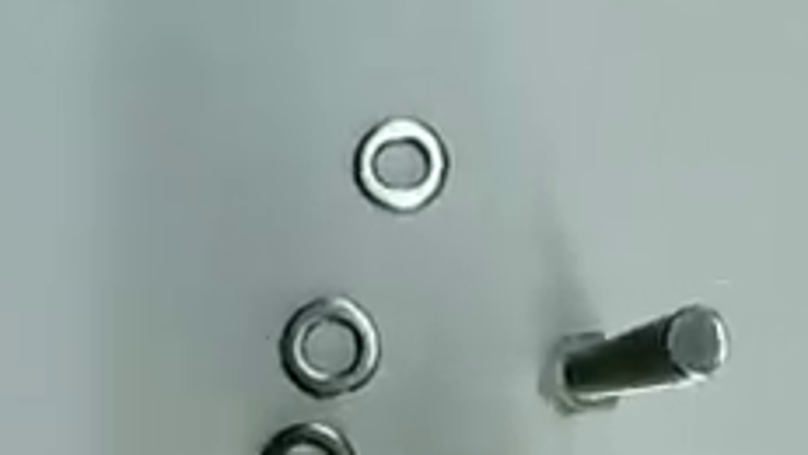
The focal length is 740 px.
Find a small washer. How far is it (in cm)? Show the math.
Pixel: (400, 194)
Edge pixels: (400, 117), (400, 211)
Size in pixels = 211 - 117 = 94 px
Physical size ≈ 2.0 cm
Depth = focal length * physical size / size in pixels = 740 * 2.0 / 94 = 15.7 cm
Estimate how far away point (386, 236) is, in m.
0.150
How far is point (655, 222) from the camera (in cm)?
14.9
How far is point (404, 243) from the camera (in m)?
0.150
